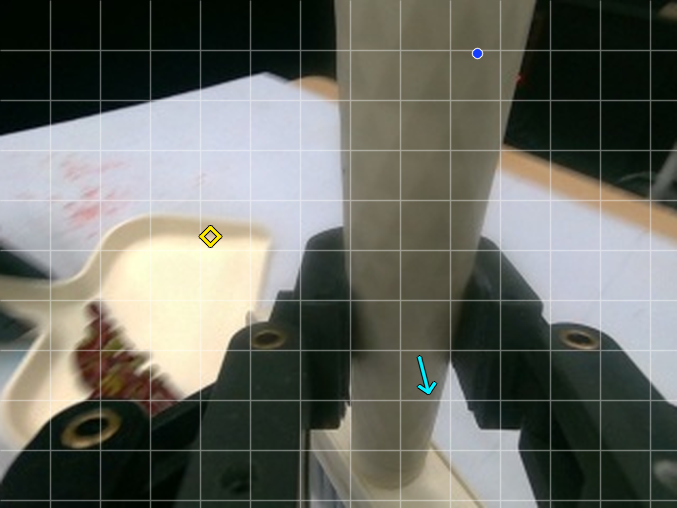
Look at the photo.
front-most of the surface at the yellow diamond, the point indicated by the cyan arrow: The point indicated by the cyan arrow.
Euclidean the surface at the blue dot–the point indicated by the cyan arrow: 67 millimetres.
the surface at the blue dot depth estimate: 56 millimetres.
